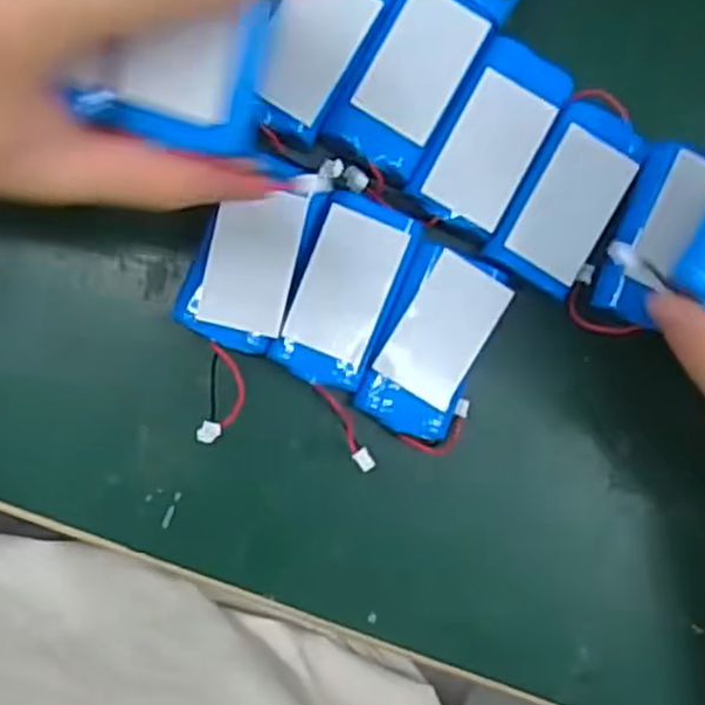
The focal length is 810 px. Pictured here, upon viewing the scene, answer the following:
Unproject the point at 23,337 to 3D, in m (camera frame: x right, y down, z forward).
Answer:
(-0.124, -0.006, 0.299)

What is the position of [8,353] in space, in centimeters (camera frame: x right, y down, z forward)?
(-12.9, 0.0, 29.8)

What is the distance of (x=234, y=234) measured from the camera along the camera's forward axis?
288 mm

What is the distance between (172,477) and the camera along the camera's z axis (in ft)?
0.990

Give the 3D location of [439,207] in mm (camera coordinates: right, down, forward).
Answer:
(31, -52, 297)

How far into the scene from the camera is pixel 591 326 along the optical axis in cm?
31.7

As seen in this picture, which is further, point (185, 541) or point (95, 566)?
point (95, 566)

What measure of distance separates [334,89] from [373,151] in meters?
0.025

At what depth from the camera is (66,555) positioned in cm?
36.7

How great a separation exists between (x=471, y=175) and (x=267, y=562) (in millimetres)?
162

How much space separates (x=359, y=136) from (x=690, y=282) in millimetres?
120

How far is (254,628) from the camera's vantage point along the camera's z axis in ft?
1.331

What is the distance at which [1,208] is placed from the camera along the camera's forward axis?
29.3 cm

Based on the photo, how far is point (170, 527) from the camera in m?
0.301

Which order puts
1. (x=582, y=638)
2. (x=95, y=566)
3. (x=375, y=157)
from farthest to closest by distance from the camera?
(x=95, y=566)
(x=582, y=638)
(x=375, y=157)

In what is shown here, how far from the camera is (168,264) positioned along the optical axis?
30.2 centimetres

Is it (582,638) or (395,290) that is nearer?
(395,290)

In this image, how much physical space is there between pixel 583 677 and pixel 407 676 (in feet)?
0.428

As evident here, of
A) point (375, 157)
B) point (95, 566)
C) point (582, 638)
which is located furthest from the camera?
point (95, 566)

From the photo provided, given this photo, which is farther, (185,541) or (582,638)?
(582,638)

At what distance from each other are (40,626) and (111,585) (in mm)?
46

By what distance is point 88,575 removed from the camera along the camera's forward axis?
1.196 feet

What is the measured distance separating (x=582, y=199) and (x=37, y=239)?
20.2 centimetres
